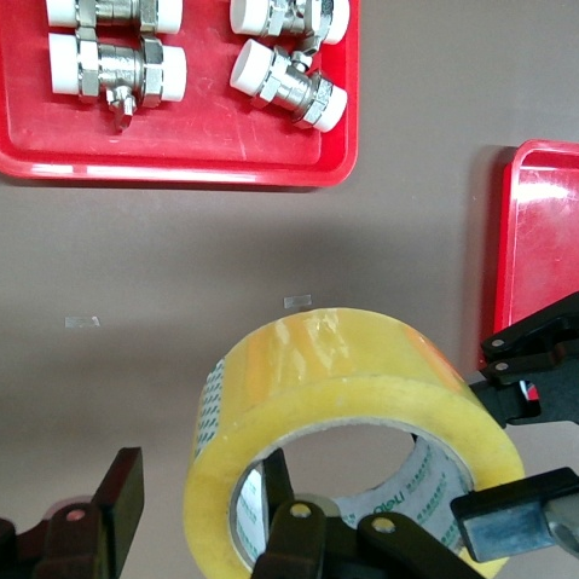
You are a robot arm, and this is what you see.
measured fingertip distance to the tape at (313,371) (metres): 0.05
